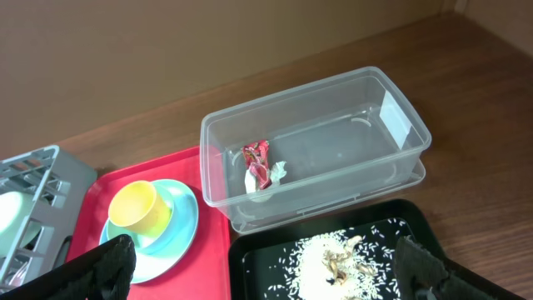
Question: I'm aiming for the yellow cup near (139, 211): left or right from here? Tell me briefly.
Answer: Easy: left.

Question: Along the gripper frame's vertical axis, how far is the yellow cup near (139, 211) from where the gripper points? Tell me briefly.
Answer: Move 0.186 m down.

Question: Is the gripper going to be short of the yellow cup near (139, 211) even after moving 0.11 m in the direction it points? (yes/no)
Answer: Yes.

